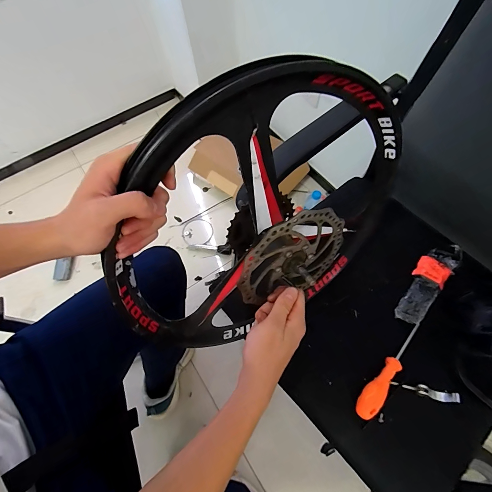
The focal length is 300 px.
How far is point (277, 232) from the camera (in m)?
0.330
